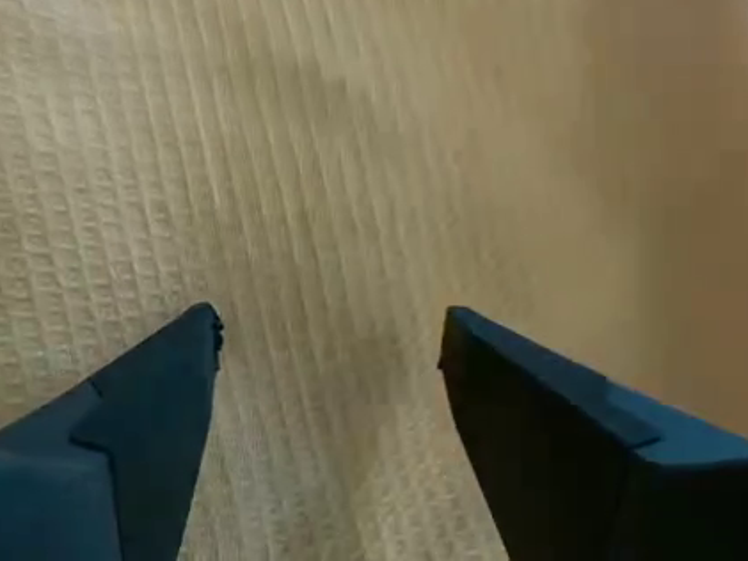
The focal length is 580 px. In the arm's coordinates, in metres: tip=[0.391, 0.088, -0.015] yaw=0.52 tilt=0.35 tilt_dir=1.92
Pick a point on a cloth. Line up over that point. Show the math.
Cloth: pixel (338, 126)
Spot straight below the gripper: (336, 329)
Gap right in the image ≈ 0.000 m
Gap up in the image ≈ 0.043 m
Image right, in the arm's axes = (cos(yaw), sin(yaw)) = (cos(0.52), sin(0.52)) = (0.868, 0.497)
Image up, in the arm's axes = (-sin(yaw), cos(yaw)) = (-0.497, 0.868)
Move = gap right · image right + gap up · image up = 0.000 · (0.868, 0.497) + 0.043 · (-0.497, 0.868) = (-0.021, 0.037) m
New position = tip + move = (0.391, 0.088) + (-0.021, 0.037) = (0.370, 0.125) m
Length of the move = √((-0.021)² + 0.037²) = 0.043 m
Already lined up (within 0.02 m)? 0.043 ≥ 0.02, so no
